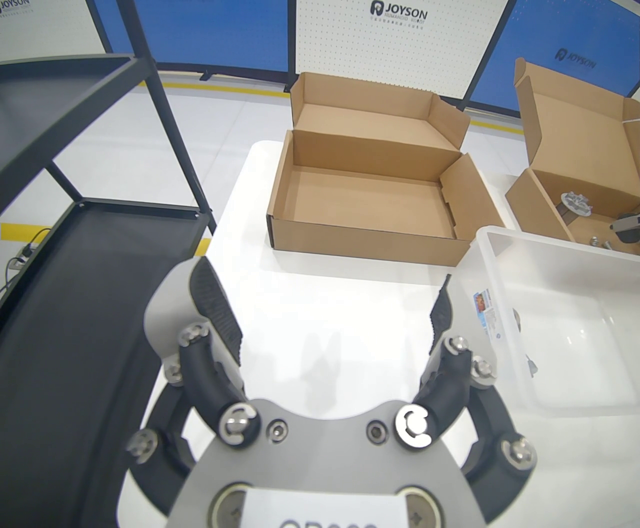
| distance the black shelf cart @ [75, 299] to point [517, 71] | 1.016 m |
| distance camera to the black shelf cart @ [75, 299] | 0.466 m |
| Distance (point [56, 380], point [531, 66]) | 1.060 m |
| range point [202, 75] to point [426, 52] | 1.629 m |
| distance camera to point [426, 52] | 1.492 m |
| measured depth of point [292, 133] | 0.400 m |
